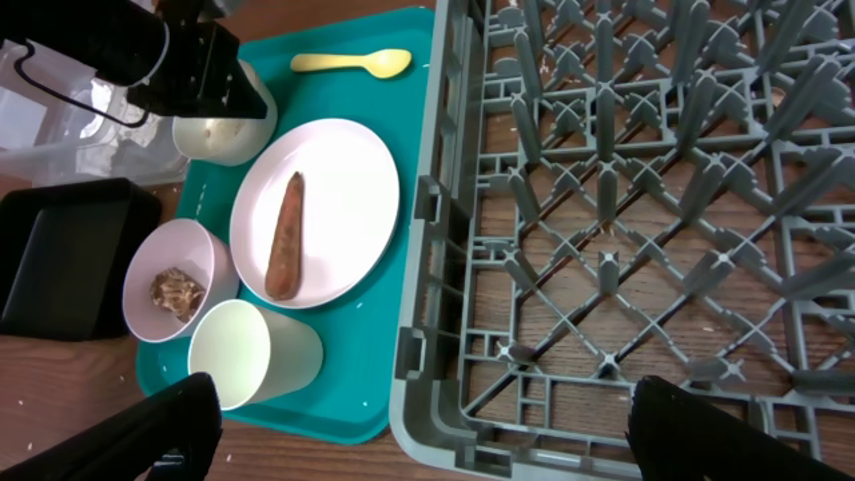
The remaining forward travel before the fingers are even with the grey dish rack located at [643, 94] is 28.3 centimeters.
Depth aside, aligning with the grey dish rack needs a move of 17.0 centimeters to the right and 3.4 centimeters up.
